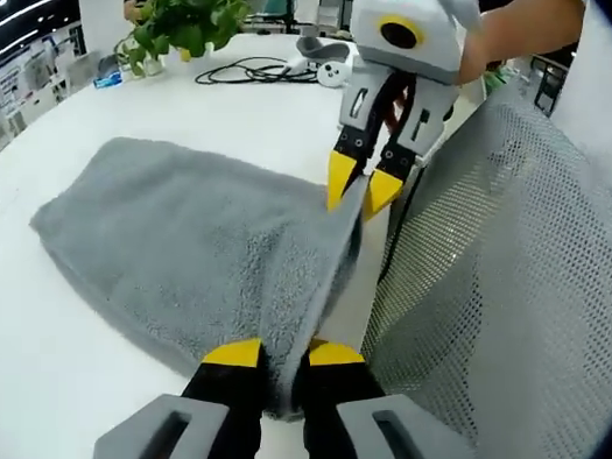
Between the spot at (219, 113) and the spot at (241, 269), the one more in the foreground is the spot at (241, 269).
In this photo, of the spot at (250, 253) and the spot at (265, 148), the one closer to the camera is the spot at (250, 253).
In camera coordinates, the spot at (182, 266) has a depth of 15.6 cm.
